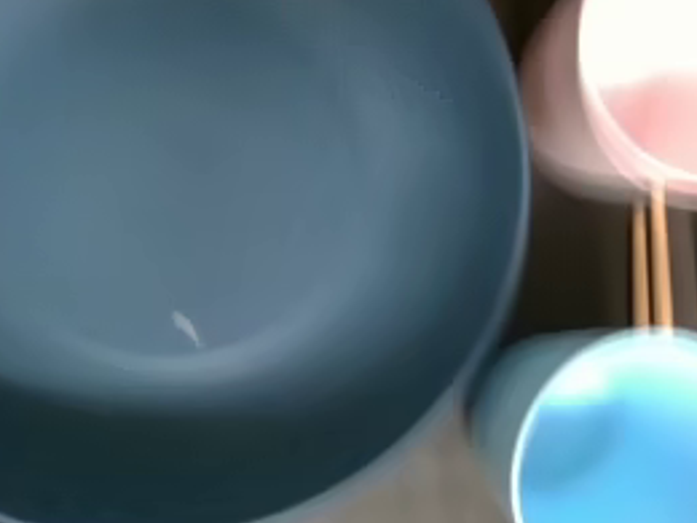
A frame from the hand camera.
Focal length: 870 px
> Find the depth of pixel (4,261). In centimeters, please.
Depth: 28.0 cm.
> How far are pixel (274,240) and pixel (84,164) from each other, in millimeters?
Straight line: 63 mm.
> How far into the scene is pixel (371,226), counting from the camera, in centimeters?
29.1 cm or so.
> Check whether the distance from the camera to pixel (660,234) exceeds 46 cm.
no
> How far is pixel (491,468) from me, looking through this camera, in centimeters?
I'd say 26.1 cm.
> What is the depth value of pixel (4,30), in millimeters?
It's 281 mm away.
